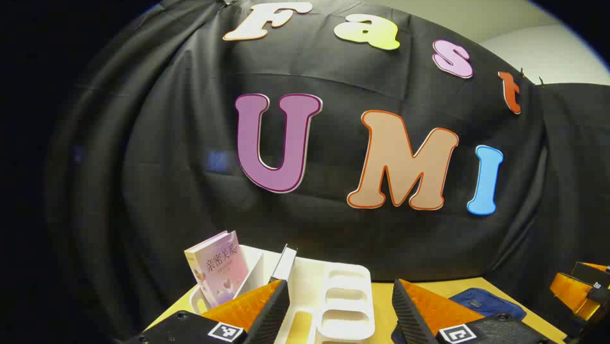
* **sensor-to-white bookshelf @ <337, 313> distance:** 28.2 cm
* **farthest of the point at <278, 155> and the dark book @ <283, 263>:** the point at <278, 155>
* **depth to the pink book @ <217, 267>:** 35.9 cm
